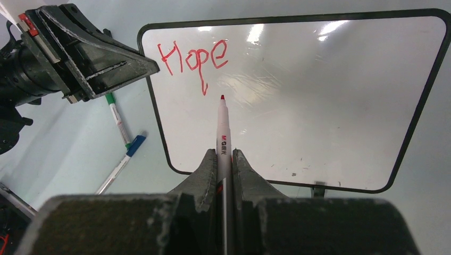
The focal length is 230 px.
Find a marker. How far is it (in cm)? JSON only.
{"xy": [140, 138], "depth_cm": 39.8}
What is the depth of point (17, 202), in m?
0.411
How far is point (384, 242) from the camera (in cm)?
3.0
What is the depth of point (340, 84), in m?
0.215
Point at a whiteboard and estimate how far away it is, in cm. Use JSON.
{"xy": [320, 79], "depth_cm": 21.9}
